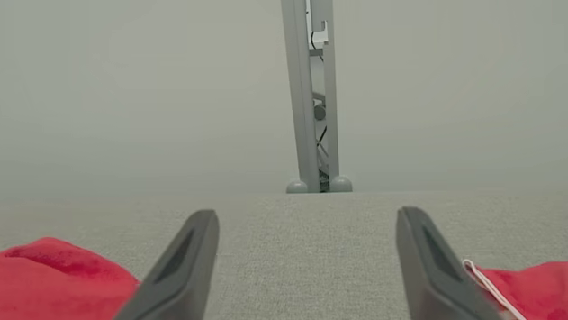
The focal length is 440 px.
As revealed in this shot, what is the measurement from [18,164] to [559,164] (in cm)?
92.4

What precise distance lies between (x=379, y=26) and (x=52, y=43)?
1.669ft

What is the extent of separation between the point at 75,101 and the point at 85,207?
33.1cm

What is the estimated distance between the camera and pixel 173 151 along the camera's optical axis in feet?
2.521

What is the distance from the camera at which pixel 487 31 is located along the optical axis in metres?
0.634

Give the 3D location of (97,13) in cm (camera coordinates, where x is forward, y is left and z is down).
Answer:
(69.5, 28.2, -22.2)

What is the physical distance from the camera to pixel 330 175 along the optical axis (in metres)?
0.767

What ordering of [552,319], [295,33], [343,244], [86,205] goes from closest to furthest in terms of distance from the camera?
[552,319]
[343,244]
[86,205]
[295,33]

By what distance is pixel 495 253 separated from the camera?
0.339 meters

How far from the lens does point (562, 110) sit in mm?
656

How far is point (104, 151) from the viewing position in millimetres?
782

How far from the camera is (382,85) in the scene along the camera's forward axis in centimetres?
69.1

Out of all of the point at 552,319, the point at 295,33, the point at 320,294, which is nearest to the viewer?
the point at 552,319

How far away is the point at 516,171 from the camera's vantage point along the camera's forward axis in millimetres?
707

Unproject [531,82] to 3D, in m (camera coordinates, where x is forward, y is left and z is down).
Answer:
(0.649, -0.369, -0.116)

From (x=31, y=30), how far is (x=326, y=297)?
0.662 meters

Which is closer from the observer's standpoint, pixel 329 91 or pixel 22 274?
pixel 22 274

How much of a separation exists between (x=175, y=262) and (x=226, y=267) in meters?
0.268

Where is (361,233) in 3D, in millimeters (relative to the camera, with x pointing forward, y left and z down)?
(379, -67, 64)

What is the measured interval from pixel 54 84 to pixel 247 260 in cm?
56.0

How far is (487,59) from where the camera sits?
2.127 ft

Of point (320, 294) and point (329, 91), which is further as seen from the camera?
point (329, 91)

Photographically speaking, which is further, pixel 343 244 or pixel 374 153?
pixel 374 153
